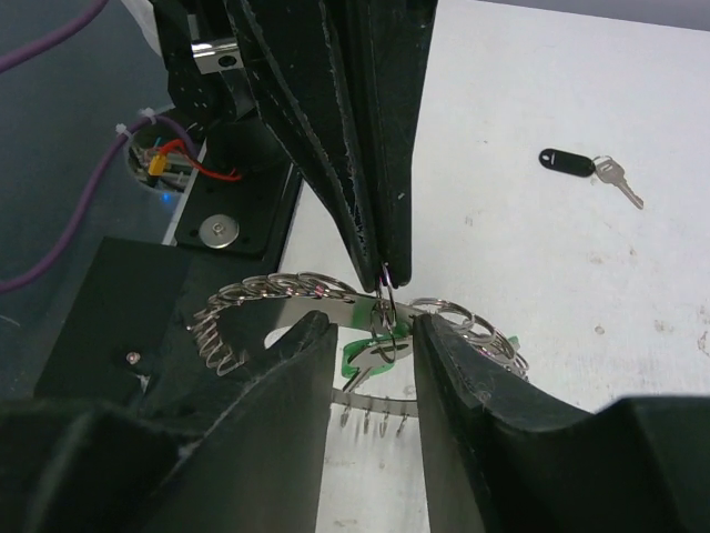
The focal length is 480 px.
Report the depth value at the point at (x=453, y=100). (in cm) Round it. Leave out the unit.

44

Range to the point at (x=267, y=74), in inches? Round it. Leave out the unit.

6

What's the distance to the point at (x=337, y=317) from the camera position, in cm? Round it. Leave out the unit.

16

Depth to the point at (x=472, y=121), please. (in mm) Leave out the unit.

432

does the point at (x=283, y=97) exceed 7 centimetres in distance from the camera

yep

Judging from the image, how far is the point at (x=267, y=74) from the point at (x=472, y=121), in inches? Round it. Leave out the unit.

13

